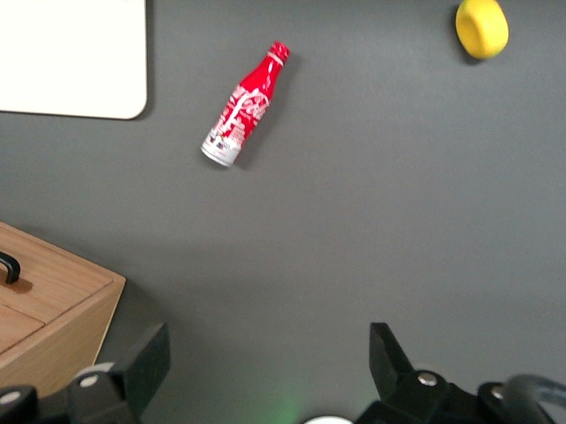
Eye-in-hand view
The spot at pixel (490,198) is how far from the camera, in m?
It's roughly 0.533 metres from the lens.
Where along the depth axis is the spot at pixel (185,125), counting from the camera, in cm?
52.7 centimetres, roughly.
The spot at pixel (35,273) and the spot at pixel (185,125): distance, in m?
roughly 0.308 metres
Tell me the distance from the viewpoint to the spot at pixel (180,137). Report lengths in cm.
About 53.1 centimetres.
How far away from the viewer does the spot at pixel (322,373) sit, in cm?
It's roughly 60.9 centimetres from the lens.
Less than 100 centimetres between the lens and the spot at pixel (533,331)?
Yes.
